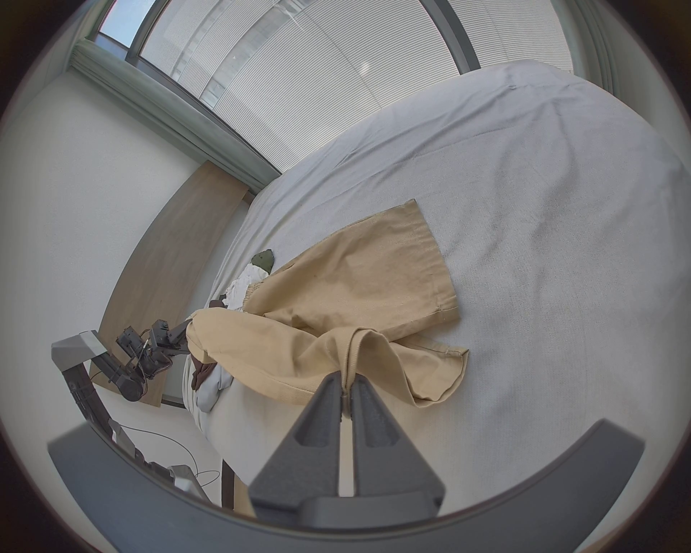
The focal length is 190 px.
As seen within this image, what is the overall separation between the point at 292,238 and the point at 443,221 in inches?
16.72

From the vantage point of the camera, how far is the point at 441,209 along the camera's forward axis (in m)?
0.277

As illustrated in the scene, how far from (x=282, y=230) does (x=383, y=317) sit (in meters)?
0.519

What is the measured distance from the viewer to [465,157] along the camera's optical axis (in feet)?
0.947

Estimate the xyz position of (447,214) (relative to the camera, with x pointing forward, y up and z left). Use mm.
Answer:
(266, 100, -163)

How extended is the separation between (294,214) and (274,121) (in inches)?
35.43

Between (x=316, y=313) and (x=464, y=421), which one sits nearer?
(x=464, y=421)

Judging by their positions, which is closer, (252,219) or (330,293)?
(330,293)

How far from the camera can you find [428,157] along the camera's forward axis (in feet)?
1.152

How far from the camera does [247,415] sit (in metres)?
0.333

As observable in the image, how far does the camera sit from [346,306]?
0.910 ft

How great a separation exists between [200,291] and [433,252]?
3.710 feet

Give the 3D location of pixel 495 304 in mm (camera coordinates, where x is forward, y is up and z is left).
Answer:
(173, -31, -170)

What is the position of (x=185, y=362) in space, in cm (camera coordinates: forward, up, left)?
(69.5, -41.8, 79.2)

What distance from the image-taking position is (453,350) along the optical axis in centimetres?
17.8

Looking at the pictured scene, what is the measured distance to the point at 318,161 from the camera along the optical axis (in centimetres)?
80.7

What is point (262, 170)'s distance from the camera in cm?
113.5

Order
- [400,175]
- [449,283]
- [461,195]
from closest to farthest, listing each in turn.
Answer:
1. [449,283]
2. [461,195]
3. [400,175]

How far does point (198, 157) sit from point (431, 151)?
1.496 m

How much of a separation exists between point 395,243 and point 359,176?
0.292 m

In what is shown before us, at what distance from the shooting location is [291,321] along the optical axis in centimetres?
30.5

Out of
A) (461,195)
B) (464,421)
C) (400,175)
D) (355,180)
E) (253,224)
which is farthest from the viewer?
(253,224)
